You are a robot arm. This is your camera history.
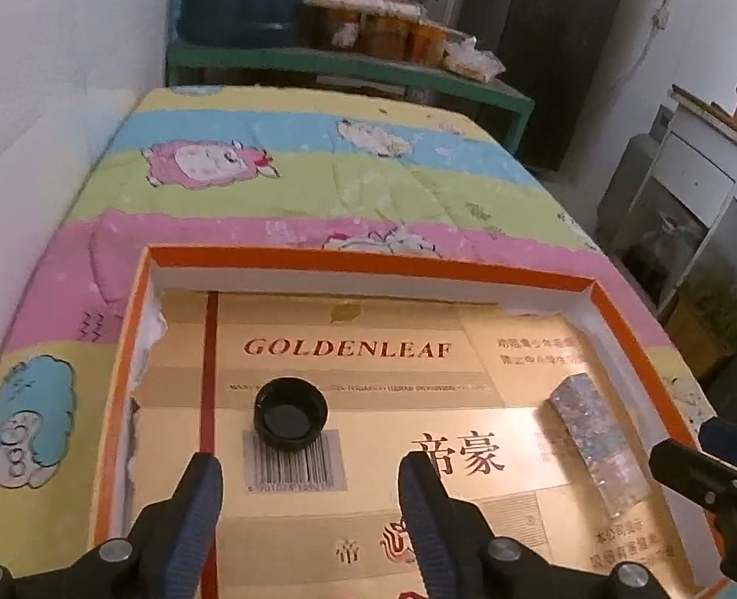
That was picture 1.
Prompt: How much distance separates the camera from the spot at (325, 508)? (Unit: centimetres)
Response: ~16.2 centimetres

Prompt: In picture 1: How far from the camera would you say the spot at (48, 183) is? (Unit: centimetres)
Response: ~25.7 centimetres

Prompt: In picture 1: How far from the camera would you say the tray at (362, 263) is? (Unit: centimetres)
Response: ~25.3 centimetres

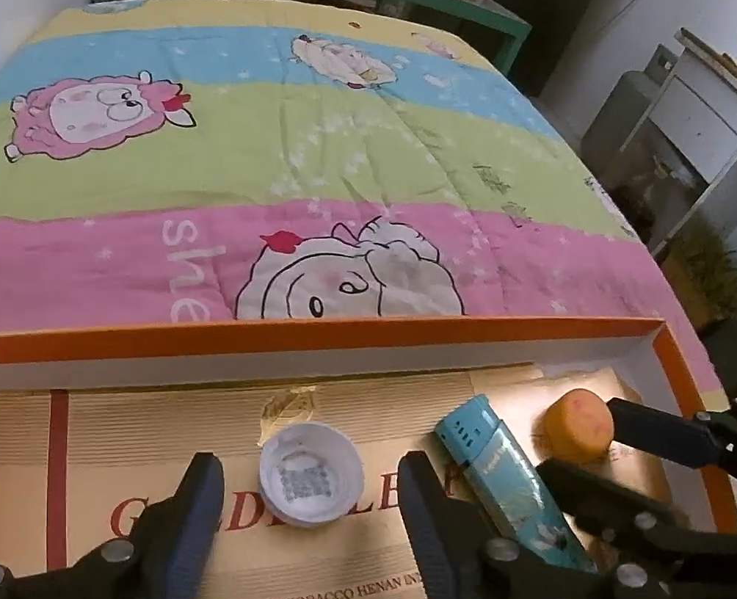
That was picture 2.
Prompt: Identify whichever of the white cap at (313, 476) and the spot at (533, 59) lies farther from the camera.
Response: The spot at (533, 59)

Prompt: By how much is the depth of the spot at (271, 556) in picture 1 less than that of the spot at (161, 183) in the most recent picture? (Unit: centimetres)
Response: 4.6 centimetres

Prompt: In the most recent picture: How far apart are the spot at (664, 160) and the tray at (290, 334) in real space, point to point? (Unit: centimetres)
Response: ~147.7 centimetres

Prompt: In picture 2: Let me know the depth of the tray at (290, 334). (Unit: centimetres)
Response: ~12.5 centimetres

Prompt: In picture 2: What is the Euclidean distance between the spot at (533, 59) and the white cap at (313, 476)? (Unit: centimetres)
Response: ~219.6 centimetres

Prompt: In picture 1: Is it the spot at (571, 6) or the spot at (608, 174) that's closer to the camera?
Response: The spot at (571, 6)

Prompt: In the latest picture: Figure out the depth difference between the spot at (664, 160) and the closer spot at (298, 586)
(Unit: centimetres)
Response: ~104.2 centimetres

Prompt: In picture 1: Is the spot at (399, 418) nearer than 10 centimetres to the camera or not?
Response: No

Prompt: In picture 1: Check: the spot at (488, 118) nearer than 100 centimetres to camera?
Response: No

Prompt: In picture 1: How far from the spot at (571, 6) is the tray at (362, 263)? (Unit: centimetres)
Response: ~207.4 centimetres

